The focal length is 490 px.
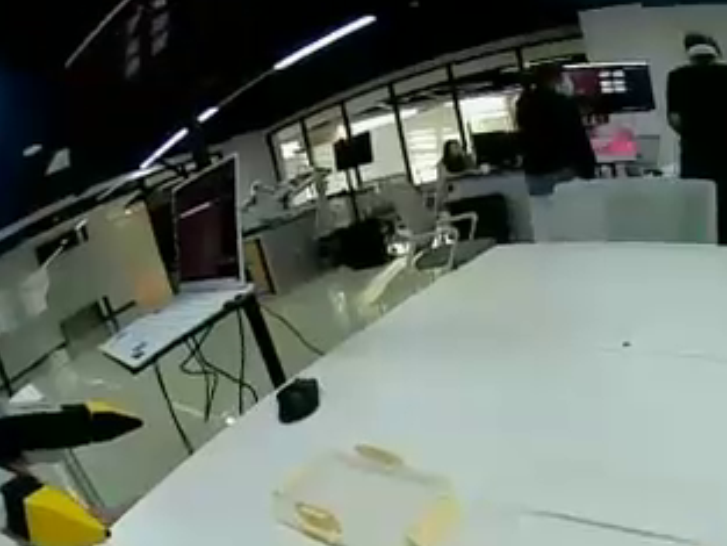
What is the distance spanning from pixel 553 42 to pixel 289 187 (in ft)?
11.106

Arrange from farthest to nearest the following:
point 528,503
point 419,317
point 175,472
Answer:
point 419,317 > point 175,472 > point 528,503

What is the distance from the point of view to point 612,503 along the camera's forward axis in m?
0.324

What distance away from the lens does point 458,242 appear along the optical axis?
10.385 ft

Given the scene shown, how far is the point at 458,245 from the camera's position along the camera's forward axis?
3.132 m

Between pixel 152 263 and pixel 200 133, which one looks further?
pixel 152 263

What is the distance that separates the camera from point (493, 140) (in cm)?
466.0

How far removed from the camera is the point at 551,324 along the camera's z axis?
708mm

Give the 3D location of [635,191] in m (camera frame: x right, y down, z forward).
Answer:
(0.655, -0.239, 1.087)

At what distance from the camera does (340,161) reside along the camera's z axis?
490.8 cm

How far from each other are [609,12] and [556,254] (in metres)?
4.558

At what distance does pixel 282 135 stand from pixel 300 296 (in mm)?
2671

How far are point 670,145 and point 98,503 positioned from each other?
15.960 ft

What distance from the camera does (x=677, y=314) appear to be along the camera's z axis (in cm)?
62.4

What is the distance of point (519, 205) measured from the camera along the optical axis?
407.7cm

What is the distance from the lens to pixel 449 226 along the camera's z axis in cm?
320.3

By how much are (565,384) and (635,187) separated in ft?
2.604

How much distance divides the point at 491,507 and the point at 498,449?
85 millimetres

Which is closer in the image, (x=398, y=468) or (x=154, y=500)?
(x=398, y=468)

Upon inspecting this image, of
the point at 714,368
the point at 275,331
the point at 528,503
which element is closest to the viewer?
the point at 528,503

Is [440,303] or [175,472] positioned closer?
[175,472]

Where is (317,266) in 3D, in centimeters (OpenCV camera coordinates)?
(-50.8, -8.7, 534.6)

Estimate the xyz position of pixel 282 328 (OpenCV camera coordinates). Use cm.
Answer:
(-65.6, 42.0, 388.9)
